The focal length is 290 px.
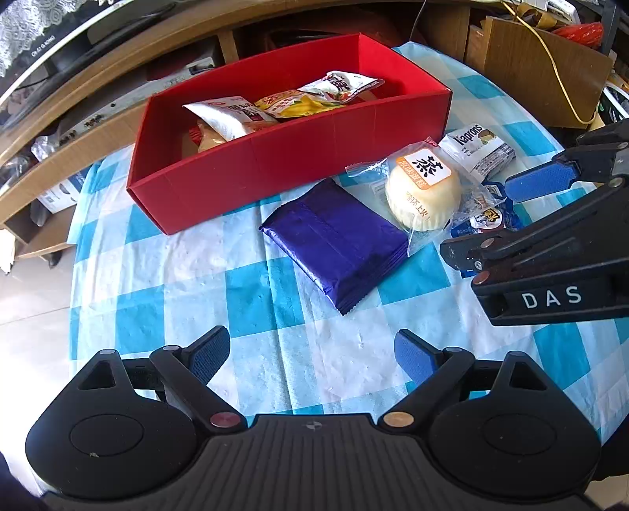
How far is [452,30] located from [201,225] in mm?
571

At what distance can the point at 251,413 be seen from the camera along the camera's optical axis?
0.175 metres

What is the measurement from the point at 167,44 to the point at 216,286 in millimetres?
307

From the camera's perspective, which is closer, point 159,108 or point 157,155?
point 157,155

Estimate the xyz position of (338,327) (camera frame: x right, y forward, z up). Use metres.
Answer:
(0.017, 0.198, -0.043)

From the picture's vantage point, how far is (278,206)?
25.2 cm

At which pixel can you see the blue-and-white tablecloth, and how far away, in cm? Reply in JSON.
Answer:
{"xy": [251, 283], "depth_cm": 21.9}

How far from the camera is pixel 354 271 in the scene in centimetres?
20.4

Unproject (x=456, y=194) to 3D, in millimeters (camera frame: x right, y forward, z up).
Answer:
(104, 192, 51)

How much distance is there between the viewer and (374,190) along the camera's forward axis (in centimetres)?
24.8

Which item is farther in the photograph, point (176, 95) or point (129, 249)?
point (176, 95)

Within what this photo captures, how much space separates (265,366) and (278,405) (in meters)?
0.028

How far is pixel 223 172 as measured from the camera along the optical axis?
0.701 ft

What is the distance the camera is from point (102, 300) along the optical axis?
0.226 m

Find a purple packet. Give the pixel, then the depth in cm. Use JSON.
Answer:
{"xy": [337, 239], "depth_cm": 21.6}

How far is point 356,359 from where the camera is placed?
0.186 m

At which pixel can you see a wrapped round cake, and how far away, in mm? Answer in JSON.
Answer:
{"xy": [423, 193], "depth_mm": 189}

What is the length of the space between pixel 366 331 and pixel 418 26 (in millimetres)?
648

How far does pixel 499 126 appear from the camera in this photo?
27.3 centimetres

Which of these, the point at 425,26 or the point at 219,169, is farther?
the point at 425,26

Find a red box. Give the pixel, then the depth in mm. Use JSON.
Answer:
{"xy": [274, 173], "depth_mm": 234}

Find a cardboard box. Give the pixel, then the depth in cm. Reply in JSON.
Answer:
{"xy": [282, 154], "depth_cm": 21.8}
